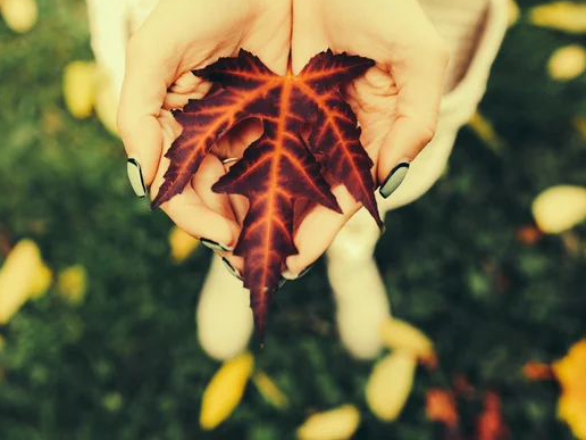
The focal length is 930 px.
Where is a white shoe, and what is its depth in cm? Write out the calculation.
Location: (224, 314)
Edge pixels: (220, 257), (225, 359)
Size in the image = √((225 - 220)² + (359 - 257)²) = 102 px
Real size ≈ 15.3 cm
Depth = focal length × real size / size in the image = 930 × 15.3 / 102 = 139.5 cm
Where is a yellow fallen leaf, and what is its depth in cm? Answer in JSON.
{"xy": [14, 281], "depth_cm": 149.3}
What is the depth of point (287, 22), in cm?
120.2
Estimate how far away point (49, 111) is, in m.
1.621
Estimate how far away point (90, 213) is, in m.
1.542
